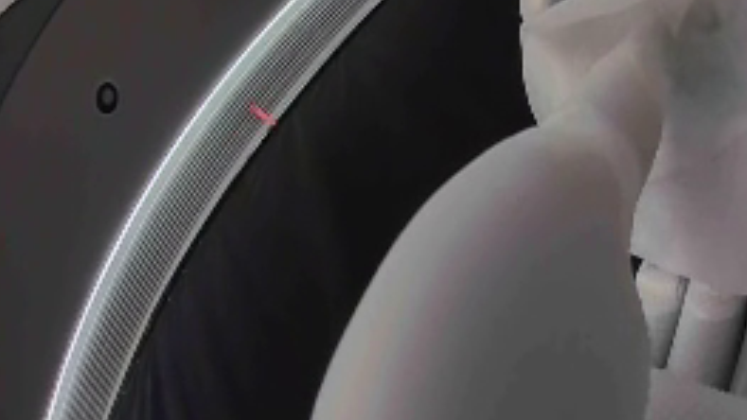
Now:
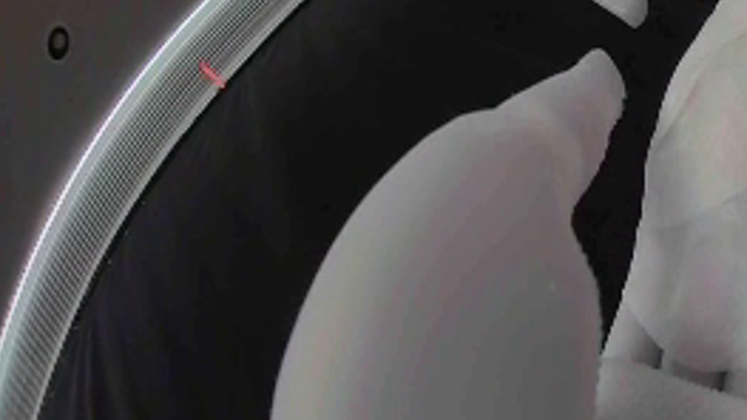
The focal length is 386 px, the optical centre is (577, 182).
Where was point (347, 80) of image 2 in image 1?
[391, 112]
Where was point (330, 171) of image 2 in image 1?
[377, 204]
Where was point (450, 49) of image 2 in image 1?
[491, 72]
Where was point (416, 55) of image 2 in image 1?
[457, 81]
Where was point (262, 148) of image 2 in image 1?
[311, 185]
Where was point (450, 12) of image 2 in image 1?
[489, 35]
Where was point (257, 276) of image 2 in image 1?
[308, 310]
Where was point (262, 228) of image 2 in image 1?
[312, 263]
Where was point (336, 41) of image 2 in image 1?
[379, 73]
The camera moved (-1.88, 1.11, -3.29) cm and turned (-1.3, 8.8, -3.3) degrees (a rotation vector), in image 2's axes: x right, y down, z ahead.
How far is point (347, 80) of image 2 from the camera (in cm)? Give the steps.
Same point in image 1: (391, 112)
Lens distortion: too large to triangulate
Estimated depth: about 84.2 cm
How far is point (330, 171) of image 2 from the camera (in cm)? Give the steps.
Same point in image 1: (377, 204)
Lens distortion: too large to triangulate
Estimated depth: about 72.6 cm
